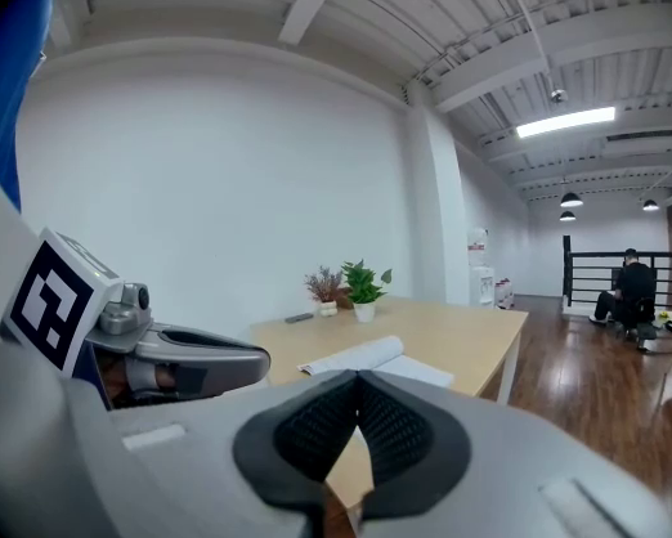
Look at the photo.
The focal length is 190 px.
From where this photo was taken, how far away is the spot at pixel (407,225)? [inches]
Approximately 66.8 in.
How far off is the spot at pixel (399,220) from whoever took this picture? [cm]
About 164.3 cm.
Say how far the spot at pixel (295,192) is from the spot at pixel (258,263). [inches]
Around 19.5 in, point to point.
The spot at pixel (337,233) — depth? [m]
I'd estimate 1.334 m.
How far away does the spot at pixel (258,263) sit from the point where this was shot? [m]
1.085 m.
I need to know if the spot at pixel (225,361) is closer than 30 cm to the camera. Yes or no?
Yes.
